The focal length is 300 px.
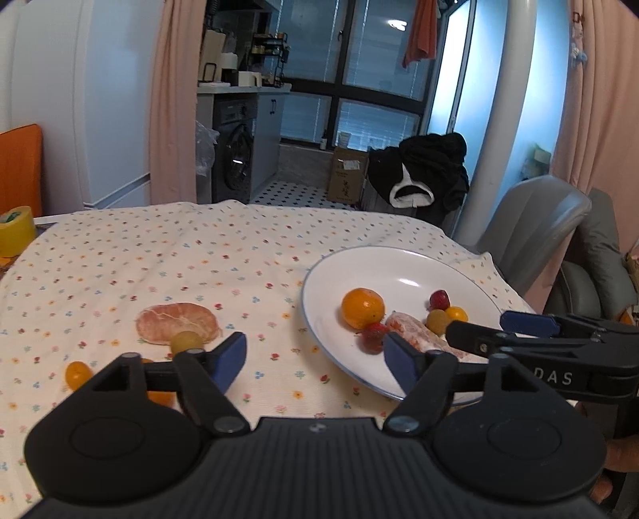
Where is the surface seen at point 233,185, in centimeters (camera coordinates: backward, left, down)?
(-177.9, 52.4, -51.7)

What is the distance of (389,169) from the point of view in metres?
1.115

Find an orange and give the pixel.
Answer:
(160, 397)

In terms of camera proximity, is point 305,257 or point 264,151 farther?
point 264,151

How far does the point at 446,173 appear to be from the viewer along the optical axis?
1.048 meters

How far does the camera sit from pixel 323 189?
2705mm

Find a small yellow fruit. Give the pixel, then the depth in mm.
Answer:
(78, 373), 157 mm

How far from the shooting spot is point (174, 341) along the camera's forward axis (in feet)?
0.674

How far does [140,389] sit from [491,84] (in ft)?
5.230

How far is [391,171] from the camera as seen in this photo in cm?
111.3

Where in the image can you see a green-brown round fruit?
[187,341]

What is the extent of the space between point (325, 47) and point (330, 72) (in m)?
0.264

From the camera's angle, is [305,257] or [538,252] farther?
[538,252]

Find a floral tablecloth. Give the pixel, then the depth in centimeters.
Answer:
[180,256], 31.8 centimeters

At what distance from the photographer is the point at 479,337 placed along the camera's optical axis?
6.23 inches

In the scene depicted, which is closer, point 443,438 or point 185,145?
point 443,438

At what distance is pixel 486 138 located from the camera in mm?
1034

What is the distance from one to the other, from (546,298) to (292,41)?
9.250 feet

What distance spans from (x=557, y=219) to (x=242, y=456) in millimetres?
1044

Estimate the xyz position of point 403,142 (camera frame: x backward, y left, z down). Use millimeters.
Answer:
(-1138, -368, -523)

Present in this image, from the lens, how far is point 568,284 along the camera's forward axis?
927 mm

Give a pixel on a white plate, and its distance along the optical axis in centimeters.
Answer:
(399, 266), 33.1 centimeters
